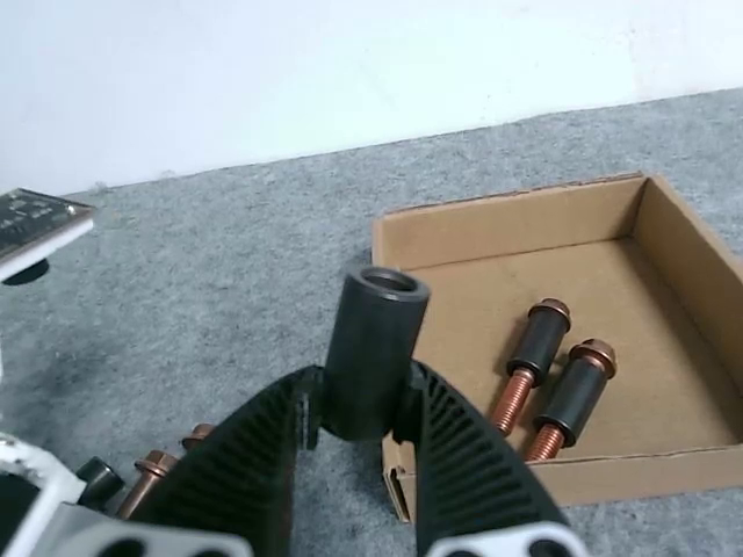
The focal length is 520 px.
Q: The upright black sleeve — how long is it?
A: My estimate is 4.1 centimeters.
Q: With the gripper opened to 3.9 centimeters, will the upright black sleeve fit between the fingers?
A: yes
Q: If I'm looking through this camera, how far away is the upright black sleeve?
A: The depth is 11.3 centimeters.
